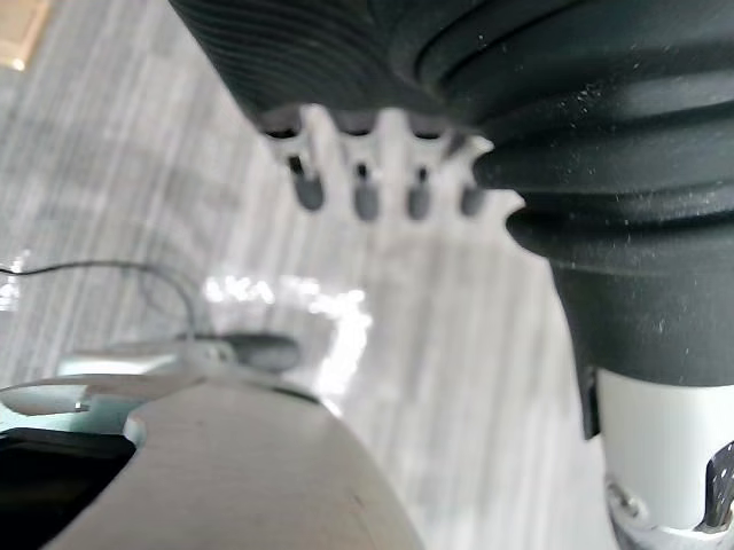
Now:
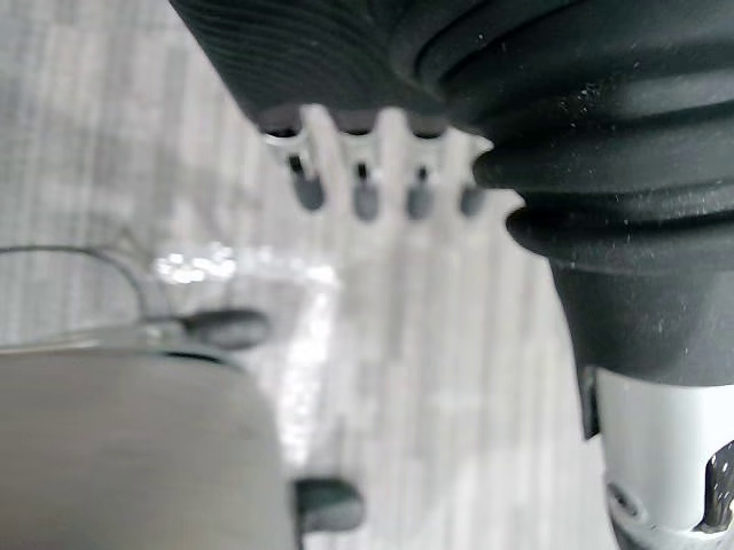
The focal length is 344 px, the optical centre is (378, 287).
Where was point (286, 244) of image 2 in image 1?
[327, 281]
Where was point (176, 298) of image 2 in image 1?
[220, 318]
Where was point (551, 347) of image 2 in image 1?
[554, 407]
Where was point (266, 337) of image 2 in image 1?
[296, 365]
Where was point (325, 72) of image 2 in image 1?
on the gripper
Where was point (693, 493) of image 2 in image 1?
on the gripper
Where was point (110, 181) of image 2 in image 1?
[180, 205]
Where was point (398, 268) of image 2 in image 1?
[423, 315]
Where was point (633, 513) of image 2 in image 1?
on the gripper
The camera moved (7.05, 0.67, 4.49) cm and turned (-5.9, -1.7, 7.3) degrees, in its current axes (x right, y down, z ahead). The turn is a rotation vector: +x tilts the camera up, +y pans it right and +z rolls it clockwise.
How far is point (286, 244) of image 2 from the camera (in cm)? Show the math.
Match in image 1: (327, 281)
Lens distortion: small
Without the rotation = (327, 281) rotated by (5.9, 1.7, -7.3) degrees = (334, 251)
Disparity in x = 334 - 286 = 48 px
Pixels from centre = 334 - 378 = -44 px
Depth = (focal length * move right - pixels from centre * move ahead) / disparity = (344 * 7.05 - (-44) * 4.49) / 48 = (2425.2 - (-197.56)) / 48 = 2622.76 / 48 = 54.6 cm
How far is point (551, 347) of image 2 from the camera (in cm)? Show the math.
Match in image 1: (554, 407)
Lens distortion: small
Without the rotation = (554, 407) rotated by (5.9, 1.7, -7.3) degrees = (574, 347)
Disparity in x = 574 - 551 = 23 px
Pixels from centre = 574 - 378 = 196 px
Depth = (focal length * move right - pixels from centre * move ahead) / disparity = (344 * 7.05 - 196 * 4.49) / 23 = (2425.2 - 880.04) / 23 = 1545.16 / 23 = 67.2 cm
